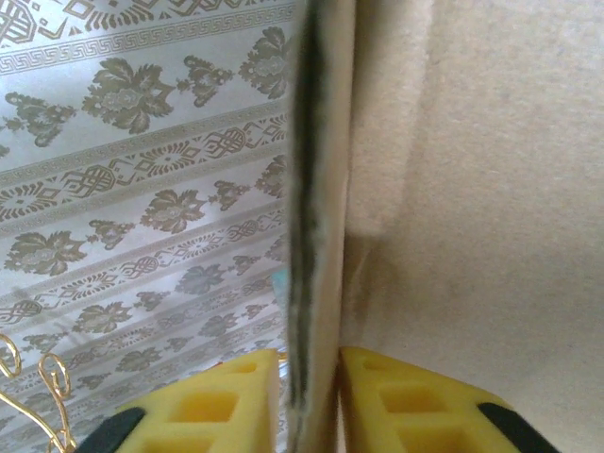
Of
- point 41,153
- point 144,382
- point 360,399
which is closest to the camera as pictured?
point 360,399

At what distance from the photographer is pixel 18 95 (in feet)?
0.902

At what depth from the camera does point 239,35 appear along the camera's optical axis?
0.317 m

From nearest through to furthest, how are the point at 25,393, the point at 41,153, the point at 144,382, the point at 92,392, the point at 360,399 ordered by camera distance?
the point at 360,399 → the point at 41,153 → the point at 25,393 → the point at 92,392 → the point at 144,382

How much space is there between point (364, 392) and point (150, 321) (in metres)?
0.534

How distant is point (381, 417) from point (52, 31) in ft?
1.061

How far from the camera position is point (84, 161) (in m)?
0.332

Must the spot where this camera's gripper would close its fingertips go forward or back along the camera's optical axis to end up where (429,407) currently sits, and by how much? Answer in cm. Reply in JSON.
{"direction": "back", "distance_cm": 2.3}

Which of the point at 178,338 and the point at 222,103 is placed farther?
the point at 178,338

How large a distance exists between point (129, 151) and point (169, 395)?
1.064 feet

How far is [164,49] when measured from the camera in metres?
0.299

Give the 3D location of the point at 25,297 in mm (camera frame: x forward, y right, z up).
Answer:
(403, -310, -79)

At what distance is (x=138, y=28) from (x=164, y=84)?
0.048 meters

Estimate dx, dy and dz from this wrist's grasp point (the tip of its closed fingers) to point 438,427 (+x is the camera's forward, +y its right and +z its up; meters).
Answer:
(-0.035, 0.020, 0.003)

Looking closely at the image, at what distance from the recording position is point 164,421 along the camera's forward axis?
6.1 centimetres

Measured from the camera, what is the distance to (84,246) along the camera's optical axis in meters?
0.394

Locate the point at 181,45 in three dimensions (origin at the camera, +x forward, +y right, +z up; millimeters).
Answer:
(302, -102, 149)

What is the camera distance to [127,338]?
1.760 feet

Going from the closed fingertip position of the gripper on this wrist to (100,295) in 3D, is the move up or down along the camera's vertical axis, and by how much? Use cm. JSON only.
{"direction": "down", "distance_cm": 5.1}

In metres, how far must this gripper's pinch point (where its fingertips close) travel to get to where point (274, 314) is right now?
0.616

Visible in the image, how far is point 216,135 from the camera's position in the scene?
1.230ft

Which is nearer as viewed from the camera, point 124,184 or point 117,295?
point 124,184

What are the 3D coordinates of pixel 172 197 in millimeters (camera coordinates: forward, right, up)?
(404, -146, 31)

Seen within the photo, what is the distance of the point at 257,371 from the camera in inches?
3.11

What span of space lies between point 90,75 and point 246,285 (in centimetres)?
37.4

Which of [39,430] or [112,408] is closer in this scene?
[39,430]

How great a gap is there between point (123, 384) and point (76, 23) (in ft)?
1.848
